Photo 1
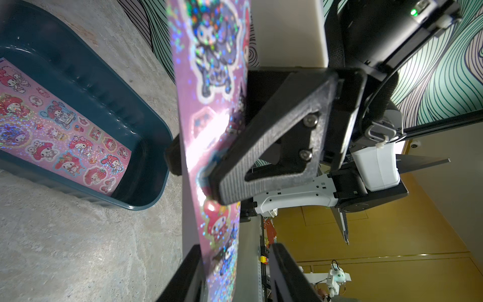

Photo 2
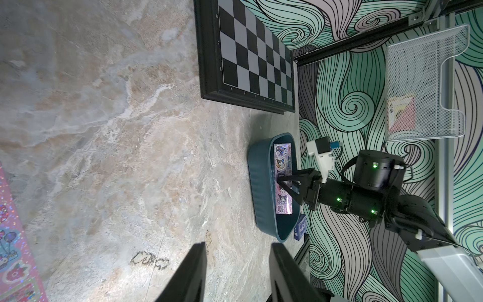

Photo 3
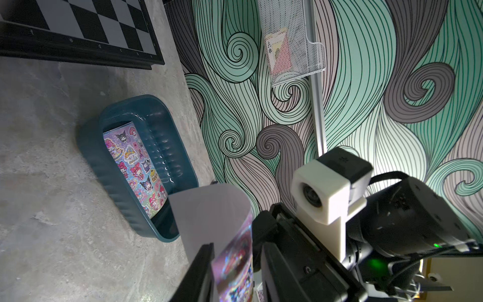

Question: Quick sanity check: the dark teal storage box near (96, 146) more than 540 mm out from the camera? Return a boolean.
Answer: False

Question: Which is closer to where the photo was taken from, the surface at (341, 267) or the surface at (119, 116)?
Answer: The surface at (341, 267).

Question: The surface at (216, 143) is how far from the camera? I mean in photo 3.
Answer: Roughly 703 mm.

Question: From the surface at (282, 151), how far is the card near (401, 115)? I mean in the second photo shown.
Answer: Roughly 407 mm.

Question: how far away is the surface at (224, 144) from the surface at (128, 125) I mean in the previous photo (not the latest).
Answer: Roughly 175 mm.

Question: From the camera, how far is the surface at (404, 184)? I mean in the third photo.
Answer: Roughly 164 mm.

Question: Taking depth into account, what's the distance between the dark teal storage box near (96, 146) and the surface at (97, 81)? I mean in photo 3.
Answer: Roughly 129 mm.

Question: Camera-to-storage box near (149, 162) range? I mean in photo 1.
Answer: Roughly 324 mm.

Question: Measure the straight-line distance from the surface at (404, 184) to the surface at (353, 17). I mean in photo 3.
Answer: Roughly 535 mm.

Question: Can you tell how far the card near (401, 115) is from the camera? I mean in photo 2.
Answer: Roughly 517 mm.

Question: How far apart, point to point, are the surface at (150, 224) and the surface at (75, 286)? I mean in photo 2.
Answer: Roughly 83 mm.

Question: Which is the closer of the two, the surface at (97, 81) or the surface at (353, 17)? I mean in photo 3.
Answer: The surface at (97, 81).

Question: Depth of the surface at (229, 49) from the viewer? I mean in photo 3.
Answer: Roughly 576 mm.

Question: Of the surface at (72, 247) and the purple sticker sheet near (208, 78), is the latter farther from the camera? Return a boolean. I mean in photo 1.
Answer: False

